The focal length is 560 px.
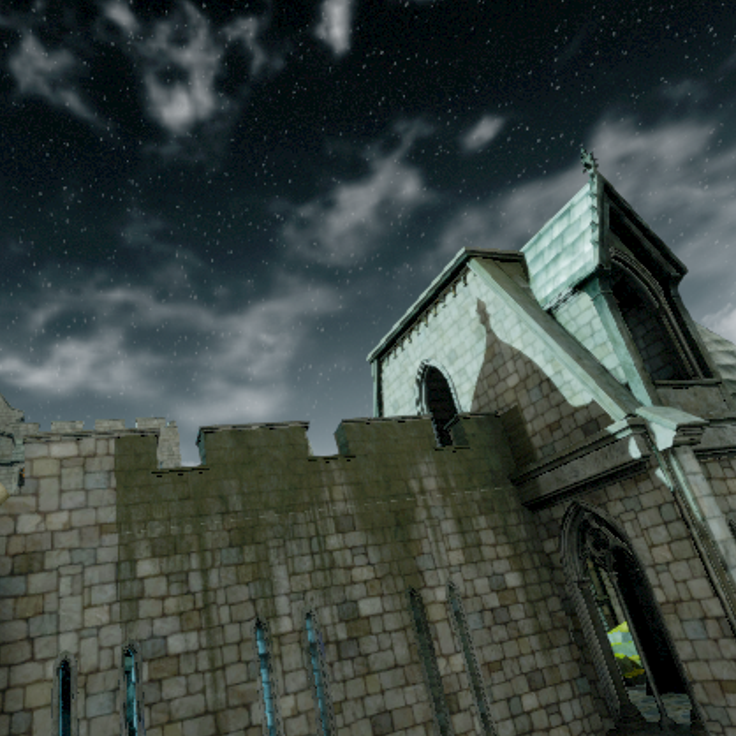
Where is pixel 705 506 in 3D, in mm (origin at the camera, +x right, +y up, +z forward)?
(6048, -2510, 10569)

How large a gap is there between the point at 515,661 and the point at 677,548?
4.01 m

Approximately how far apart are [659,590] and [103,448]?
10.8 m

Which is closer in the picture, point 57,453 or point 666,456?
point 57,453

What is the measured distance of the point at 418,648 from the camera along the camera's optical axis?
11.1 meters

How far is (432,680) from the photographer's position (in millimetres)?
11144

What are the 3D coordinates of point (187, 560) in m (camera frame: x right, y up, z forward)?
(-3.32, -3.54, 10.09)

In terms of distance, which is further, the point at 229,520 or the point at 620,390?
the point at 620,390

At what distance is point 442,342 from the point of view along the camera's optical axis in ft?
55.9

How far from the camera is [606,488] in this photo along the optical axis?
1200 centimetres

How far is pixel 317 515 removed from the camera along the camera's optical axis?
37.9 feet

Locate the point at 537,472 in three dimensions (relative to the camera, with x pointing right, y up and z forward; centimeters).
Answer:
(387, -243, 1324)

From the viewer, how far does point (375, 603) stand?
11.2 meters

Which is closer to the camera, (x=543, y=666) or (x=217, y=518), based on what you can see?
(x=217, y=518)

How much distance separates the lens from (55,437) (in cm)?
1006

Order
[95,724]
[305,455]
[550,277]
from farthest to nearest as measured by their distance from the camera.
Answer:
[550,277], [305,455], [95,724]

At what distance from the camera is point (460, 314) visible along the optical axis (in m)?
16.3

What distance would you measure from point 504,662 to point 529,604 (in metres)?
1.43

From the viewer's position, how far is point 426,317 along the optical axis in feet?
58.2

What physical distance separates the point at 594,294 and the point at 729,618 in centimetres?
671

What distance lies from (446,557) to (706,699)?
502cm

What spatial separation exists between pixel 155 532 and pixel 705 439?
36.3 ft

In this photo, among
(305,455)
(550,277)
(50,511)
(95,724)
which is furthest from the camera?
(550,277)
